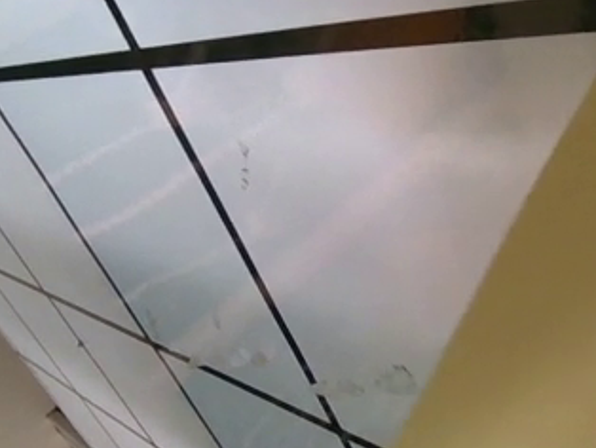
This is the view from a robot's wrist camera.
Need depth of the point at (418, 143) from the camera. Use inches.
3.9
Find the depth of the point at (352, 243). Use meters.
0.128
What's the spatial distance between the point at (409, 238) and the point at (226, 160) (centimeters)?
4.4
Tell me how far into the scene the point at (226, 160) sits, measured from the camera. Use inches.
5.6
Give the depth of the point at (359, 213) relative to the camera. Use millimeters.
120
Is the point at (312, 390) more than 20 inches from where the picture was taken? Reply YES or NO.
NO.
